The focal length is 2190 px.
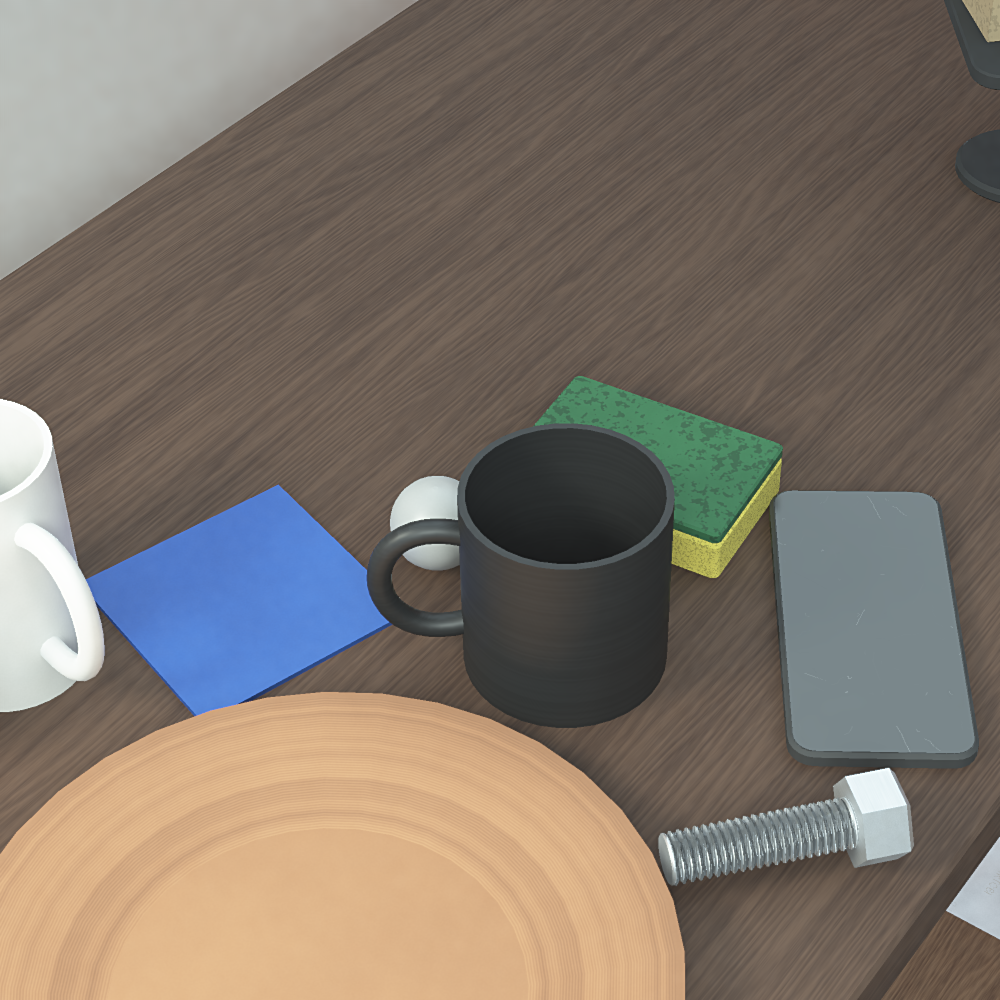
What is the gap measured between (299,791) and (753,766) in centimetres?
17.5

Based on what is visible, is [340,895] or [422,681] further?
[422,681]

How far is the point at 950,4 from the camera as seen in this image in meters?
1.078

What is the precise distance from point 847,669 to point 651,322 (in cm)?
24.6

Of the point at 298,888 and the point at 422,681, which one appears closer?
the point at 298,888

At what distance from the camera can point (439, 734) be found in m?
0.838

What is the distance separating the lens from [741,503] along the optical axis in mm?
917

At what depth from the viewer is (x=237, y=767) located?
2.732 feet

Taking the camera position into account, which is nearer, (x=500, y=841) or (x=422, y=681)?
(x=500, y=841)

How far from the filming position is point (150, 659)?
35.05 inches

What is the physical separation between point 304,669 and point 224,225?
12.54 inches

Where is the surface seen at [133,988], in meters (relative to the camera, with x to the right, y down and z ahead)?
(-0.129, 0.172, 0.770)

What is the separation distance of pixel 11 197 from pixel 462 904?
62.1 centimetres

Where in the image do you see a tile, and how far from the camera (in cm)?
[239,602], 91.4 cm

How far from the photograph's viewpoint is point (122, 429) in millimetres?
1001

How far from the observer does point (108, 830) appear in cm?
81.1

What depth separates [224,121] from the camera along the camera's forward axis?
138.5 cm

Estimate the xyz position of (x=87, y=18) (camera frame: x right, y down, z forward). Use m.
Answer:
(-0.235, -0.274, 1.247)
